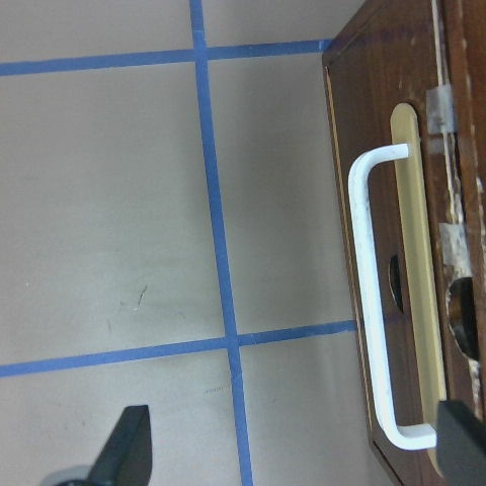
Q: Compute the distance along the gripper's forward axis from the finger tips to the thin handle @ (372, 305).
A: 102 millimetres
Q: Is the thin handle @ (372, 305) on the gripper's line, within 20 millimetres? Answer yes or no.
A: no
Q: fingertips to the drawer @ (346, 123) under 100 millimetres? Answer yes or no.
A: no
